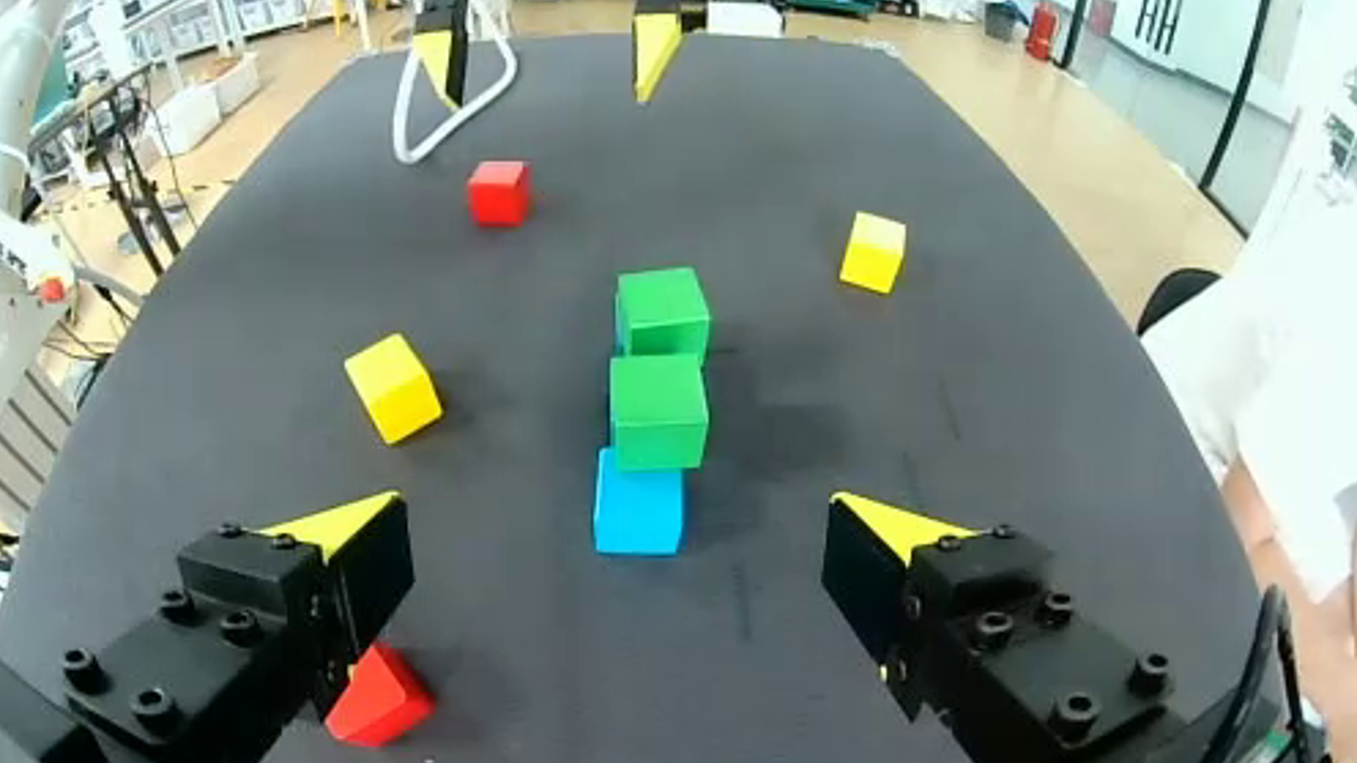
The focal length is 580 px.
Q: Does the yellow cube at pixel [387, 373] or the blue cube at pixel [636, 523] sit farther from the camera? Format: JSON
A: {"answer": "yellow cube"}
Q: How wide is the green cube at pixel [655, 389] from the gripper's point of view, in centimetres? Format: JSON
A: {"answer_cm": 3.0}
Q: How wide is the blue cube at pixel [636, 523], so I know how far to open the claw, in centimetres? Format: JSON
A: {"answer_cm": 3.0}
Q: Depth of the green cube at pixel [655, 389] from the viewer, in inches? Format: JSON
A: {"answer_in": 7.3}
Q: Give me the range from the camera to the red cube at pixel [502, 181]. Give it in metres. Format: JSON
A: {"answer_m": 0.338}
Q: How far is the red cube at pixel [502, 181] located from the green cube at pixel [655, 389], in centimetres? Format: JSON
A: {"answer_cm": 20.2}
